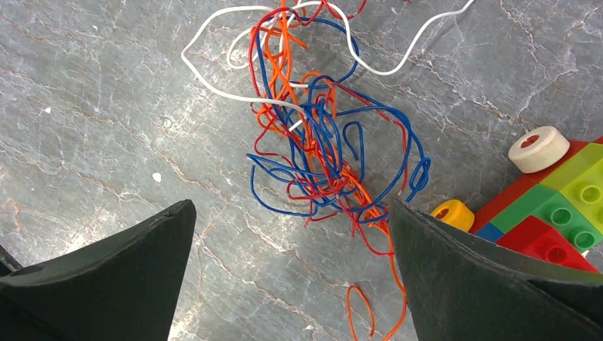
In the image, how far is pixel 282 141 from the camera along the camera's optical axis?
0.739 feet

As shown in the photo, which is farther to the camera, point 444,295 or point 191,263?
point 191,263

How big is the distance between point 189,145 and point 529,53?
0.729ft

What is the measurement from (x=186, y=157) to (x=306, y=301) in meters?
0.137

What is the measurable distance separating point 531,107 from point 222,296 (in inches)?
9.65

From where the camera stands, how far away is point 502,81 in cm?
20.1

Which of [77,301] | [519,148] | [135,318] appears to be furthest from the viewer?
[519,148]

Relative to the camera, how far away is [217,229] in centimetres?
24.4

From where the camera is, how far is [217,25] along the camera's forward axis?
217 mm

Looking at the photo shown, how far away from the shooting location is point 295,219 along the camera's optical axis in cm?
23.5

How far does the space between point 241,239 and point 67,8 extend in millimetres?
204

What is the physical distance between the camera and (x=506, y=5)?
193 mm

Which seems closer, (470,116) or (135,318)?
(135,318)

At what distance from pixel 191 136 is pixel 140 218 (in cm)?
7.8

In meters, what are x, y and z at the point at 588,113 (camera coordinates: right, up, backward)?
(0.168, 0.034, -0.198)

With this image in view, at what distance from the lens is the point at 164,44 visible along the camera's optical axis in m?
0.224

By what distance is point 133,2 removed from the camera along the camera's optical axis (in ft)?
0.725

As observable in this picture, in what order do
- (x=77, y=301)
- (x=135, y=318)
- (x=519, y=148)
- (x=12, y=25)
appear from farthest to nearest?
(x=12, y=25), (x=519, y=148), (x=135, y=318), (x=77, y=301)

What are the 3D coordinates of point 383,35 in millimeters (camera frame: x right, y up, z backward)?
(50, 83, -205)

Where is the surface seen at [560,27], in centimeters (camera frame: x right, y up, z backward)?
(14.7, 8.2, -19.2)

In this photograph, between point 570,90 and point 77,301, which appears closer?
point 77,301

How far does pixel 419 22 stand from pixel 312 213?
13.7cm

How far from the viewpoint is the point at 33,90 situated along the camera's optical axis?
0.243 meters
